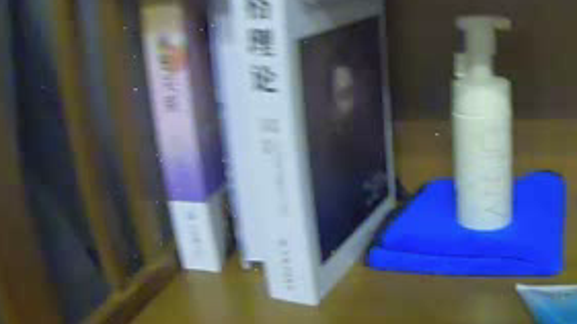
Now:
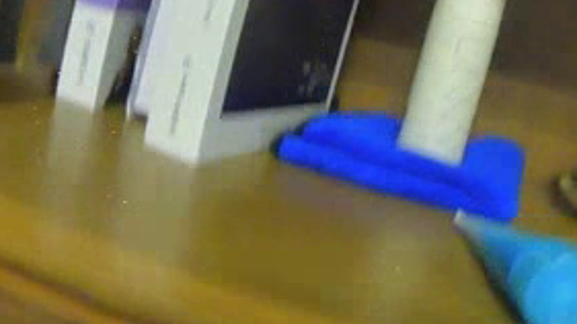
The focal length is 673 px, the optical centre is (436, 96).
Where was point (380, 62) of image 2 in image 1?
[423, 137]
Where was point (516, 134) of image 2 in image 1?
[553, 164]
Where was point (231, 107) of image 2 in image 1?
[326, 255]
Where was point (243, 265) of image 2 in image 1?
out of view
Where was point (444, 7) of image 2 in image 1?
[460, 107]
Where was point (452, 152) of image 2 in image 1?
[503, 217]
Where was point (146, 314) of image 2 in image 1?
out of view
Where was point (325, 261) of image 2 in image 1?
out of view
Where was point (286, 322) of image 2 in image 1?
out of view
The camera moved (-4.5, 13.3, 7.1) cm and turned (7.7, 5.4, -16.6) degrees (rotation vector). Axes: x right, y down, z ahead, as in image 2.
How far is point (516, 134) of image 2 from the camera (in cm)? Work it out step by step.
Same point in image 1: (553, 164)
Lens distortion: too large to triangulate
Depth by eye ≈ 51.6 cm
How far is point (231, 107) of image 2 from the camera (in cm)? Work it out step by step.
Same point in image 1: (326, 255)
Lens distortion: too large to triangulate
Depth by eye ≈ 33.1 cm
